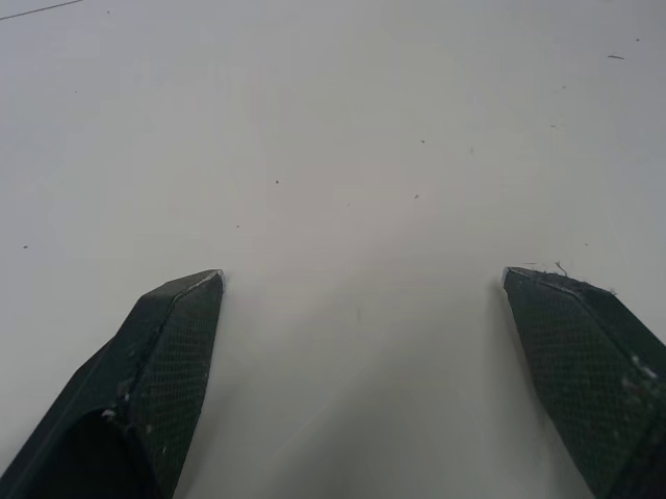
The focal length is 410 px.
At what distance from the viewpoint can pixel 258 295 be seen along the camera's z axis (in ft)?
0.340

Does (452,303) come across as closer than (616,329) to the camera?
No

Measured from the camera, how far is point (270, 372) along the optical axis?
9.2 centimetres

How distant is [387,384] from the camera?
9.2 cm

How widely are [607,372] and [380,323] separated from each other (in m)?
0.048

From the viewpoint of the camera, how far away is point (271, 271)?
0.354 feet

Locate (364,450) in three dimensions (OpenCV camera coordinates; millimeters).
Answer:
(7, 41, 84)

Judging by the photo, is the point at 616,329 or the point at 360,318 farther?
the point at 360,318

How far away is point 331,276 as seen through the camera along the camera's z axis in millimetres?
108

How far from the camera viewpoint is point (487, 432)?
86mm

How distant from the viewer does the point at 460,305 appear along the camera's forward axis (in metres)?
0.104

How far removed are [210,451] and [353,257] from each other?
5.7 centimetres

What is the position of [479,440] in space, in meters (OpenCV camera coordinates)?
(0.031, 0.040, 0.085)

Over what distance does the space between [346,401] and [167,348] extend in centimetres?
4.1

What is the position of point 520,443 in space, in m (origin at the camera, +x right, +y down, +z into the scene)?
(0.040, 0.041, 0.085)

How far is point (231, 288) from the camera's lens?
0.105 meters

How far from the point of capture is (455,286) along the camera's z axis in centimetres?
10.7

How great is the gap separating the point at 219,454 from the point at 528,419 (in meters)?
0.066

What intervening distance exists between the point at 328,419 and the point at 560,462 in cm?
4.9

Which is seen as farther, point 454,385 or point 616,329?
point 454,385
